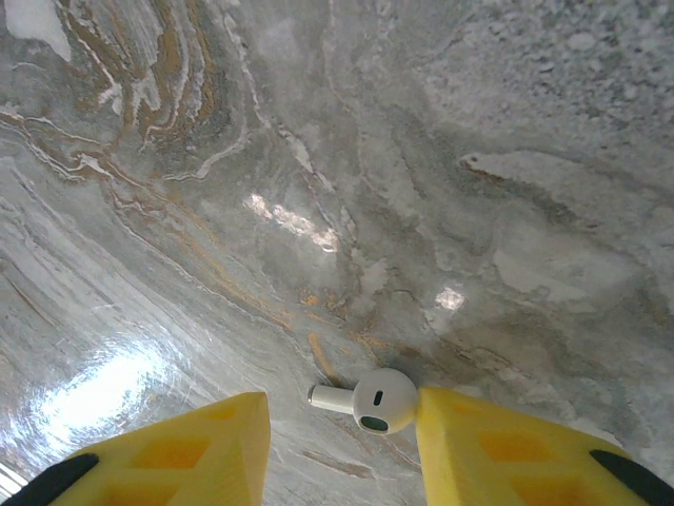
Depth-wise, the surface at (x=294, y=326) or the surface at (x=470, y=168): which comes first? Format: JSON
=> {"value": "surface at (x=470, y=168)"}
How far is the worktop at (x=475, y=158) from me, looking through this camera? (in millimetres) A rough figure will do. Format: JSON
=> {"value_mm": 75}
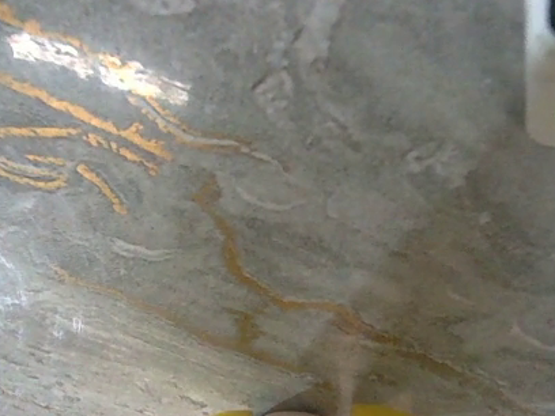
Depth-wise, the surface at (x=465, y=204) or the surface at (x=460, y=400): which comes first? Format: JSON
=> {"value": "surface at (x=465, y=204)"}
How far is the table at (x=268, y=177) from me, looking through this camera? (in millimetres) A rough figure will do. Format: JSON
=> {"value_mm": 64}
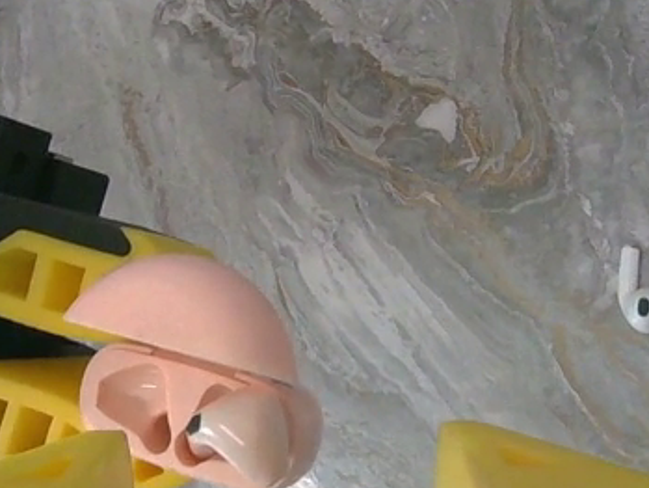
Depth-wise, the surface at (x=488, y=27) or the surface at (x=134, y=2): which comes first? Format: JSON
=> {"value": "surface at (x=488, y=27)"}
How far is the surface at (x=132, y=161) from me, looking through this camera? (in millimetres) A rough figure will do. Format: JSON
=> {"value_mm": 437}
